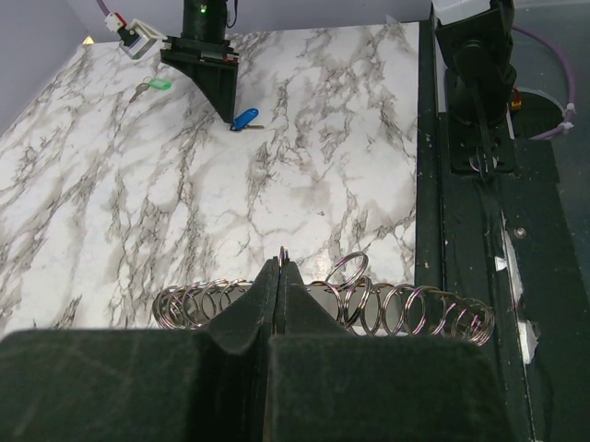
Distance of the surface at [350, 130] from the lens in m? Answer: 0.502 metres
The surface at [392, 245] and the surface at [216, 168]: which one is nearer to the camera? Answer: The surface at [392, 245]
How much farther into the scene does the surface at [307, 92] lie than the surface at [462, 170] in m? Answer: 0.136 metres
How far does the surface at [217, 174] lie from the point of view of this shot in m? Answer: 0.497 metres
